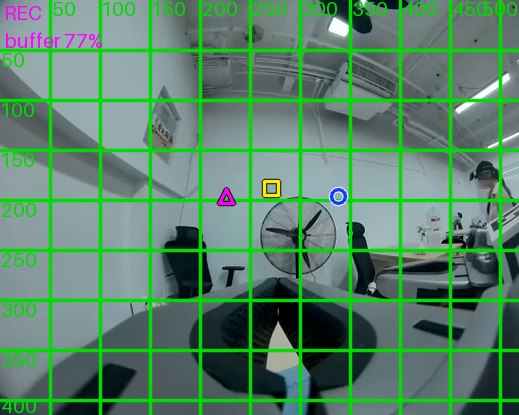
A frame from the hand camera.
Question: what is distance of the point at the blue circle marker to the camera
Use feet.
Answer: 6.5 ft

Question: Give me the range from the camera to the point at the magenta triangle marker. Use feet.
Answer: 6.0 ft

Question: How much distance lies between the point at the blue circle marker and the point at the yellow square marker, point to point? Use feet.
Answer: 3.1 ft

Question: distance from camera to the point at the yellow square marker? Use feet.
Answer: 6.2 ft

